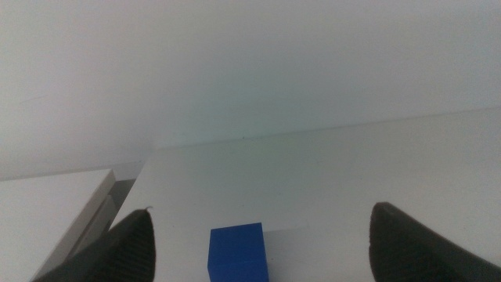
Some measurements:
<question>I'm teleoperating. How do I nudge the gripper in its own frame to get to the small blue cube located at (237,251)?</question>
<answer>Travel 16 millimeters left, 135 millimeters down and 154 millimeters forward.</answer>
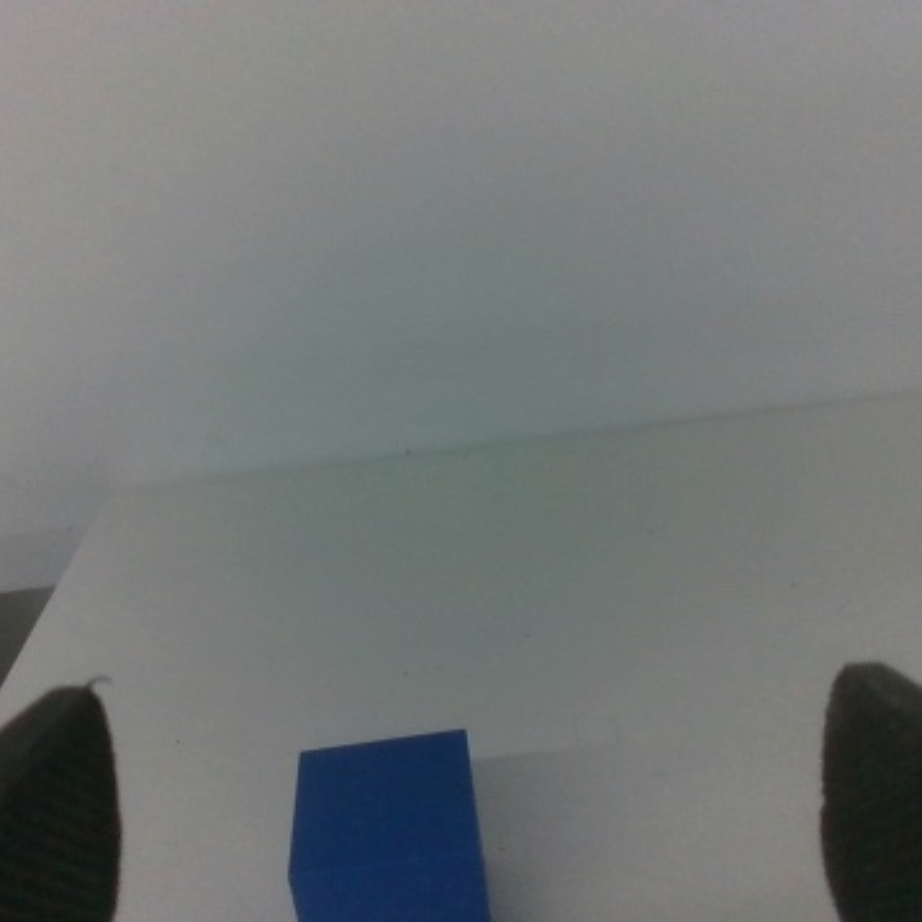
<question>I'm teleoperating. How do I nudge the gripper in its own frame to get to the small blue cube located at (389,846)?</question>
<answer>Travel 16 millimeters left, 136 millimeters down and 148 millimeters forward.</answer>
